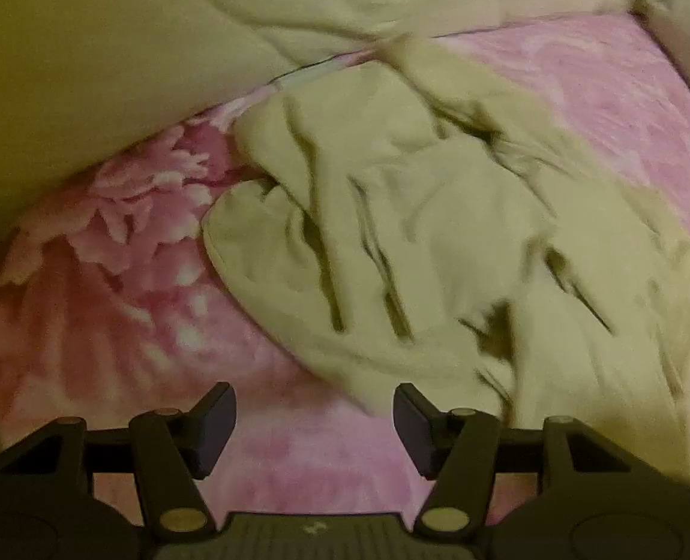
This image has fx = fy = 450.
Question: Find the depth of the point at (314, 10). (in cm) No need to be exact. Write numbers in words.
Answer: twenty-three centimetres

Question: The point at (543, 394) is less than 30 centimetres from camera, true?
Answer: yes

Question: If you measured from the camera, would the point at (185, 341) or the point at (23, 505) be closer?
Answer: the point at (23, 505)

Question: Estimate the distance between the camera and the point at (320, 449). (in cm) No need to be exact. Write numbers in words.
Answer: twenty-one centimetres

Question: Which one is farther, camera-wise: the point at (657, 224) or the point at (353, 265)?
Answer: the point at (657, 224)

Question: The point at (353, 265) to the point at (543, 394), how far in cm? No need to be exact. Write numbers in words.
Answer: twelve centimetres

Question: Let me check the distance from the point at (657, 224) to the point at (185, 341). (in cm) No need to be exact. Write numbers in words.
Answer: thirty-six centimetres

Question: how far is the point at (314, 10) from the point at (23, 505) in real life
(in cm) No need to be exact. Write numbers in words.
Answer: twenty-seven centimetres

